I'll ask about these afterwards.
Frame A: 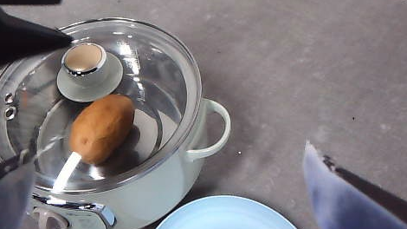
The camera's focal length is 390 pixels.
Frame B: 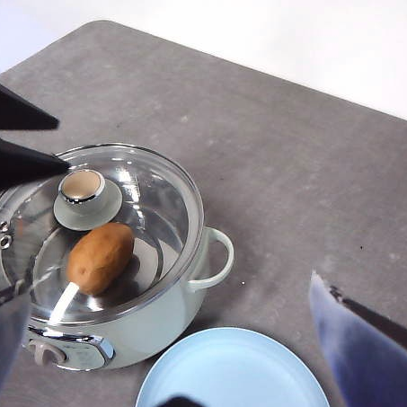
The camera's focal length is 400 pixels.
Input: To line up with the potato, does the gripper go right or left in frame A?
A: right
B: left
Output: B
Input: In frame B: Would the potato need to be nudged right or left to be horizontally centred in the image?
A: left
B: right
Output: B
